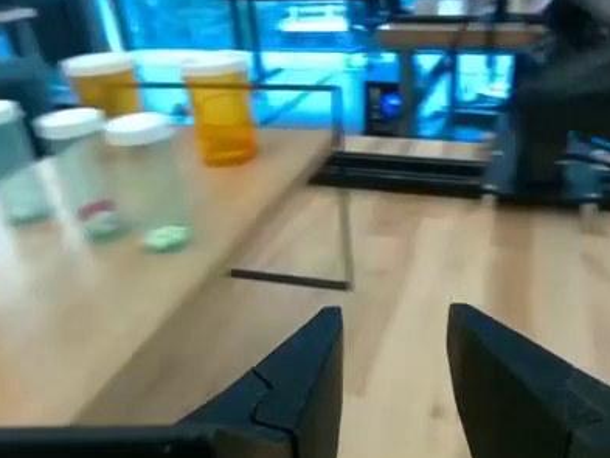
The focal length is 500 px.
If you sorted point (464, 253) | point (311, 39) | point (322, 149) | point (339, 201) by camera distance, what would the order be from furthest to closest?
point (311, 39) > point (339, 201) > point (464, 253) > point (322, 149)

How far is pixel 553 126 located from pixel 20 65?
3.780 metres

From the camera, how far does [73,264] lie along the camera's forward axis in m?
0.245

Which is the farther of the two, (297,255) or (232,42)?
(232,42)

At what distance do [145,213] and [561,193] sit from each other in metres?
0.466

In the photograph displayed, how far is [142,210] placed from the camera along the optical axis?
0.816 feet

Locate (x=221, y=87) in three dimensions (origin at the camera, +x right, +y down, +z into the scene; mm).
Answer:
(-51, -87, 317)

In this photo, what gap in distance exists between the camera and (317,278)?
47.8 cm

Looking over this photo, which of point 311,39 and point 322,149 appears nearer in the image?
point 322,149

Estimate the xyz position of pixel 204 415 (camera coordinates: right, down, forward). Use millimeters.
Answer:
(-12, 23, 63)

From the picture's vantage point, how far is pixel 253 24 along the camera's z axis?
3984 mm

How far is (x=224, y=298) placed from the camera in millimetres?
462

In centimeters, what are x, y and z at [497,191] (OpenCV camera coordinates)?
(22.0, -4.3, 55.8)

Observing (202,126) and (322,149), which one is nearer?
(202,126)

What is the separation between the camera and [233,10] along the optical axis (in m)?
3.983

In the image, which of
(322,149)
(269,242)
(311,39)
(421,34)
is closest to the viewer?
(322,149)

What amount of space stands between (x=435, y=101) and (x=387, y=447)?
268.4 centimetres

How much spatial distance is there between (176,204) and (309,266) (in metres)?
0.262

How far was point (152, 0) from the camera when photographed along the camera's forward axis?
13.608 feet

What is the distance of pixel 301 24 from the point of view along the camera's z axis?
3.860 m

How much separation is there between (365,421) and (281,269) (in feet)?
0.668

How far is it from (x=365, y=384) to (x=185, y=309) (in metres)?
0.183

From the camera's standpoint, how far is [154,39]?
4.308 meters
